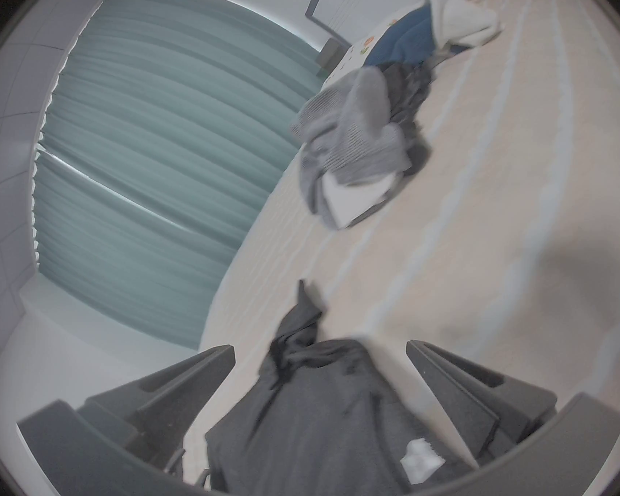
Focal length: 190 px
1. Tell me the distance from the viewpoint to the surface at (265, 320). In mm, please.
About 354 millimeters.
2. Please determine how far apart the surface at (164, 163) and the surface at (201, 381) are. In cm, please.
About 162.2 centimeters.
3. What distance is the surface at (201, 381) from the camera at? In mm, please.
About 61 millimeters.
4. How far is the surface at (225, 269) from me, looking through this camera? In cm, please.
About 161.4 centimeters.
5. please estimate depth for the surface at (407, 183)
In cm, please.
About 19.3 centimeters.
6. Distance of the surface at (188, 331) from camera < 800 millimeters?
No.
